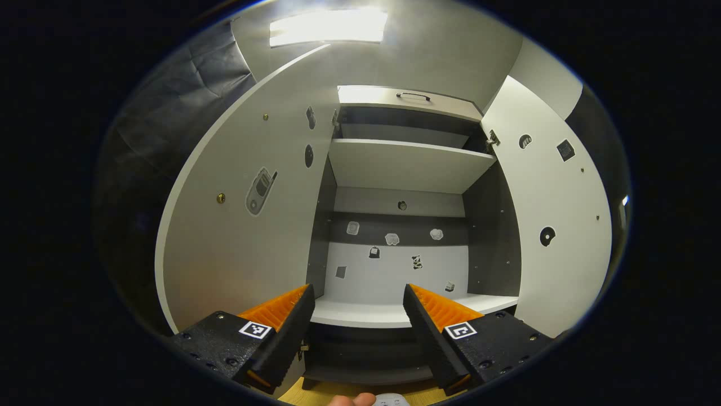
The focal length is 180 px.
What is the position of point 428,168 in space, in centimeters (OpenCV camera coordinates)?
(20.3, -12.2, 49.3)

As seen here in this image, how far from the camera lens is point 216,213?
0.320ft

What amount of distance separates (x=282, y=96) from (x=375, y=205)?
1.639ft

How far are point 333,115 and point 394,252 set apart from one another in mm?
489

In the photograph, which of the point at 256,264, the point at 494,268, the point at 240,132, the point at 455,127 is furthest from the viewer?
the point at 455,127

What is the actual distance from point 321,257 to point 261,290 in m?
0.34

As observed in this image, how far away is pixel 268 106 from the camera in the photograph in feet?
0.47

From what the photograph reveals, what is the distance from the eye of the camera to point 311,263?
0.39 metres

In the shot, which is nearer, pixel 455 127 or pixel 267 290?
pixel 267 290

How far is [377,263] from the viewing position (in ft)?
1.77

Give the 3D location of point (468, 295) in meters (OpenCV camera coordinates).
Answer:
(0.363, 0.342, 0.449)

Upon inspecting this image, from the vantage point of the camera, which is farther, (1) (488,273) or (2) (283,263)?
(1) (488,273)

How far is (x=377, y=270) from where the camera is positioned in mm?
531

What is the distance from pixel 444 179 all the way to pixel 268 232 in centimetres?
54.0

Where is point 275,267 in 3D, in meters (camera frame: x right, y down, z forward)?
(-0.097, 0.082, 0.182)

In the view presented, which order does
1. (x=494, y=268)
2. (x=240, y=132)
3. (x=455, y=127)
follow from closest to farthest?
(x=240, y=132), (x=494, y=268), (x=455, y=127)

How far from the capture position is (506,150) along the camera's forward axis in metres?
0.33

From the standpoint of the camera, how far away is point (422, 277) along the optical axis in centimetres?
51.1

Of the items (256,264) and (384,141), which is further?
(384,141)

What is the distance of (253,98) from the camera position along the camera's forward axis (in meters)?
0.11

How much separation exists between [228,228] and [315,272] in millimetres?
353

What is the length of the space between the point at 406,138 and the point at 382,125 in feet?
0.34

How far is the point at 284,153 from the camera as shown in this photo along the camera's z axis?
0.20 meters
